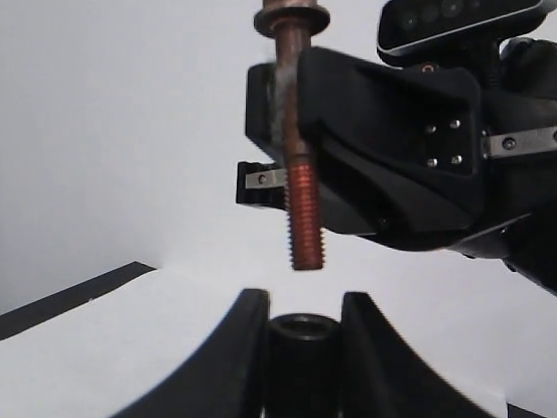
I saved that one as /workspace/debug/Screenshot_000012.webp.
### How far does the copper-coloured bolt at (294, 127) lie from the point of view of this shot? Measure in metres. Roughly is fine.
0.12

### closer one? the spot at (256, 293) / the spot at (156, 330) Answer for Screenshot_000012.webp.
spot at (256, 293)

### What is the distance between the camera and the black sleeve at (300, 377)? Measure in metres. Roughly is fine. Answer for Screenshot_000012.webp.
0.10

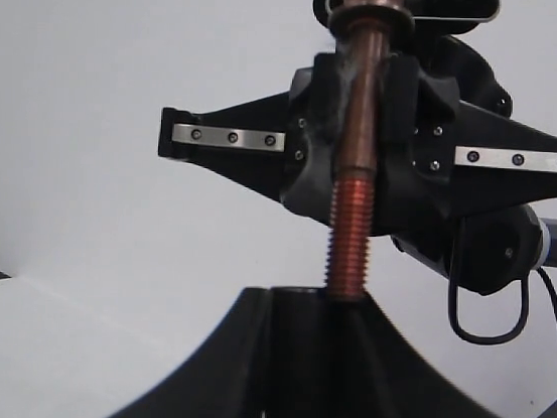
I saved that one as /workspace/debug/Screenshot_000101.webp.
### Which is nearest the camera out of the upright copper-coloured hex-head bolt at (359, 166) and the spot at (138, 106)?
upright copper-coloured hex-head bolt at (359, 166)

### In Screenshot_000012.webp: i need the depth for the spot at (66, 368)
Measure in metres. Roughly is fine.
0.60

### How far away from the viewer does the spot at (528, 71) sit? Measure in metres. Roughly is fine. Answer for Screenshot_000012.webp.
0.23

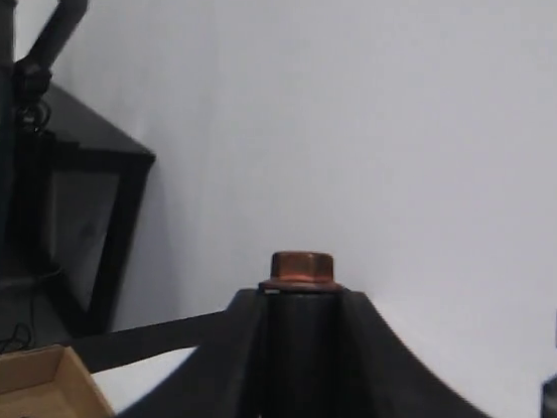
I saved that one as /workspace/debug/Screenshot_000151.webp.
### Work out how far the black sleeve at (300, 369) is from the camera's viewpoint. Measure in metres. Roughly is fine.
0.11

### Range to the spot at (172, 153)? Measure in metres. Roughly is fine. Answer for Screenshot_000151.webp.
1.38

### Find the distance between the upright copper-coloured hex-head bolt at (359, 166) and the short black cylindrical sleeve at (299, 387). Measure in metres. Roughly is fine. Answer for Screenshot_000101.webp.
0.05

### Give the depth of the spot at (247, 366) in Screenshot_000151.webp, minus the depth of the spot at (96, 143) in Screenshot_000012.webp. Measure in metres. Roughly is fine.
-0.81

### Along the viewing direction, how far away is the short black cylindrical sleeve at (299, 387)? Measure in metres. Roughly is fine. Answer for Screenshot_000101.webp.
0.10

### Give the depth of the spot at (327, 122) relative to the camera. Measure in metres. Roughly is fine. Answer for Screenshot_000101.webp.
0.12

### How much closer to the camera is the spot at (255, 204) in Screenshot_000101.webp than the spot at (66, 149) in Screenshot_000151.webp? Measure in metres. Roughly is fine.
0.54

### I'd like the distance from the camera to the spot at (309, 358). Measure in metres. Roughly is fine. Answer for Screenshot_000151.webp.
0.11

